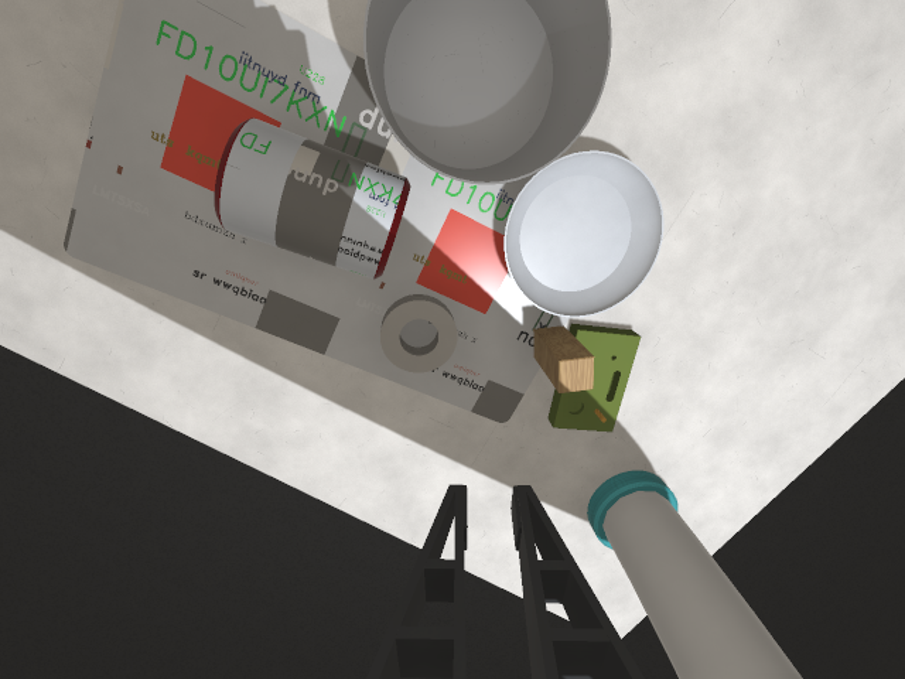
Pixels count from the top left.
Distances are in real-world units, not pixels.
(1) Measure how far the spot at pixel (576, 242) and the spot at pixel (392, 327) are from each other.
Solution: 165 millimeters.
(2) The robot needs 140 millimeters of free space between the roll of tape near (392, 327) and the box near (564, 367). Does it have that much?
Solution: No.
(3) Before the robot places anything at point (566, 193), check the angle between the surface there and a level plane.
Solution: 0°.
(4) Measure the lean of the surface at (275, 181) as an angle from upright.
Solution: 77°.
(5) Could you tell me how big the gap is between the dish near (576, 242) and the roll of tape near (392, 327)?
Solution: 57 millimeters.
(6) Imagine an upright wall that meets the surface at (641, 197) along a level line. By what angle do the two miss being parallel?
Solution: 41°.
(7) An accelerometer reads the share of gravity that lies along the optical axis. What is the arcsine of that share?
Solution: 68°.
